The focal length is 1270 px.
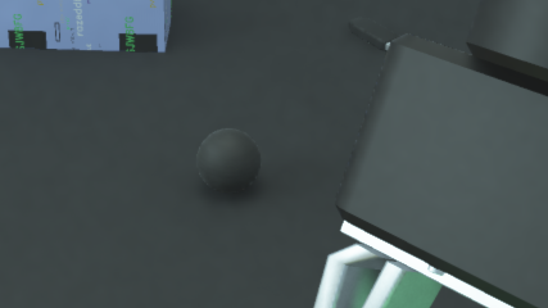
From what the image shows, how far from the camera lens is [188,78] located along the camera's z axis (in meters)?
0.77

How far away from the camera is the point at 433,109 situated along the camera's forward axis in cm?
35.8

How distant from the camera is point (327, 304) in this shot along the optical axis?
15.28 inches

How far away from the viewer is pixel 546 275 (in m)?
0.33

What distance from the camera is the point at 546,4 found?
1.048 feet
